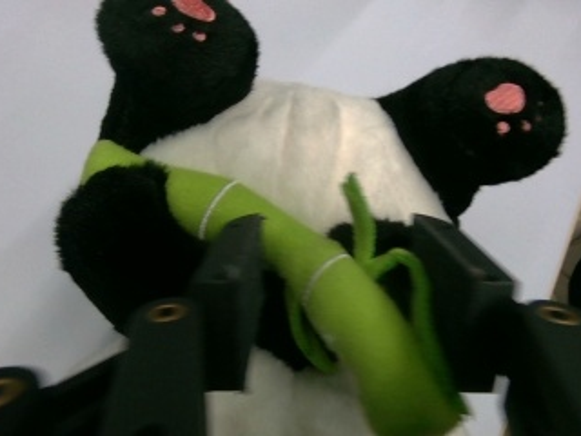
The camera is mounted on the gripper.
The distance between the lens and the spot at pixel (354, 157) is 11.3 cm.
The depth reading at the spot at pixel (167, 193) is 10.4 cm.
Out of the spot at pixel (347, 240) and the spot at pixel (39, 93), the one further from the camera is the spot at pixel (39, 93).
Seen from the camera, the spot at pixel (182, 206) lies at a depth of 10.3 cm.
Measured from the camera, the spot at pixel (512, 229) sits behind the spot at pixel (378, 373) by 16.3 cm.
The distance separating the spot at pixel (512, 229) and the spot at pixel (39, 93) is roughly 30.5 cm.
